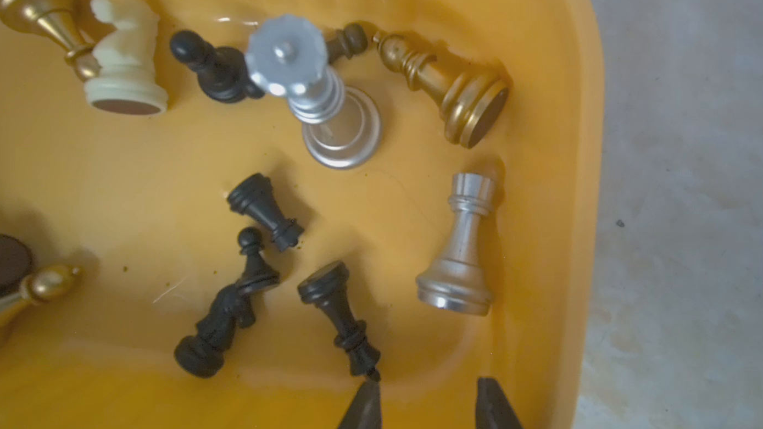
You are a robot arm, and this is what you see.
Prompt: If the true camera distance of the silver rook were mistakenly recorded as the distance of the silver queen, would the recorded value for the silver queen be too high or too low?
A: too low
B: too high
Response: B

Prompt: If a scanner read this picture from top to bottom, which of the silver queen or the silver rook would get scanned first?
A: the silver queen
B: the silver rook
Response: A

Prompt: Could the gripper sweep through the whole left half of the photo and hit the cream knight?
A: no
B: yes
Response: B

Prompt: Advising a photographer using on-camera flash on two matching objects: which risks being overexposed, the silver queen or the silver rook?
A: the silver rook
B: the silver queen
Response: B

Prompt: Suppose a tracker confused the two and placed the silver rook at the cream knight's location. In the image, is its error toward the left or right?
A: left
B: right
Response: A

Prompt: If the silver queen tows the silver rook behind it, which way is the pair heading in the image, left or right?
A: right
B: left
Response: B

